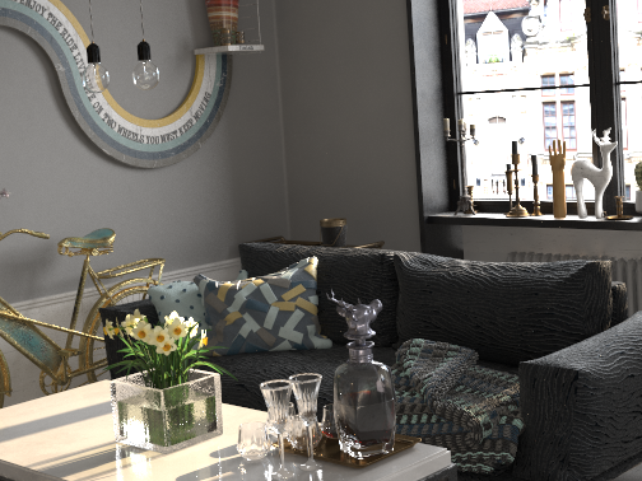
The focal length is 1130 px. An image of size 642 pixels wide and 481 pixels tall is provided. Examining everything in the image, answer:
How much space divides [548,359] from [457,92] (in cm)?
251

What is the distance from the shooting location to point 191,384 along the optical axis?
303 centimetres

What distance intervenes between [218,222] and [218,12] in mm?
1097

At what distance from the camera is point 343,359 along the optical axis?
172 inches

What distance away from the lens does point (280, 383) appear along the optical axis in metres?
2.78

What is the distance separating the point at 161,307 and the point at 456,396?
5.13 feet

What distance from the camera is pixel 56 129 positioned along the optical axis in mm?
5164

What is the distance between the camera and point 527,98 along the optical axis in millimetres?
40748

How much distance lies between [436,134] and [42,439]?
9.99 feet

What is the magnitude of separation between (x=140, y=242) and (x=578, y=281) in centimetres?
241

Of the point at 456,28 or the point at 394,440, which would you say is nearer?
the point at 394,440

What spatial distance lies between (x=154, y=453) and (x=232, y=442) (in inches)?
8.3

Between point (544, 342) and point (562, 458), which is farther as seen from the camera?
point (544, 342)

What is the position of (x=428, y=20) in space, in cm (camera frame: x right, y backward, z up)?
(54, -561, 110)

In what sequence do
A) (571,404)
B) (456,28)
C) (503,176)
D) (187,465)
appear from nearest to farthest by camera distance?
(187,465), (571,404), (456,28), (503,176)

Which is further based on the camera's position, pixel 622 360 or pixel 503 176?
pixel 503 176

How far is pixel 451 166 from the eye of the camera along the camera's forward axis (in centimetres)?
576

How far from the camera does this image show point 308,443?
2808 mm

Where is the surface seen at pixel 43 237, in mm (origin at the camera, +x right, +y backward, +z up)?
(-1158, -4691, 14)

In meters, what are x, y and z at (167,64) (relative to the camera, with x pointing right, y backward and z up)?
(-0.78, -5.64, 0.89)

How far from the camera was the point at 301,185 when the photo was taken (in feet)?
20.4

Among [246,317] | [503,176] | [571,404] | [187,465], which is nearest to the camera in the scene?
[187,465]

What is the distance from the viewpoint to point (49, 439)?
3190mm
